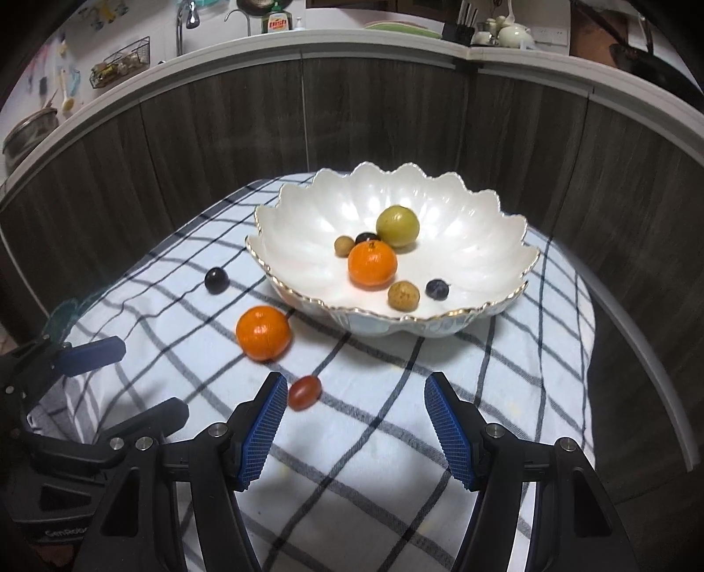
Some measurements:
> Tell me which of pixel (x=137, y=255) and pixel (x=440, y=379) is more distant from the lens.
Pixel (x=137, y=255).
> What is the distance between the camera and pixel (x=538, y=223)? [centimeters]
47.3 centimetres.
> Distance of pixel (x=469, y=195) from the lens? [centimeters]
30.3 centimetres.
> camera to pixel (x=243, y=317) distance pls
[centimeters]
19.9 centimetres.
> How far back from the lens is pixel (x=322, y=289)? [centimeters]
25.6 centimetres.
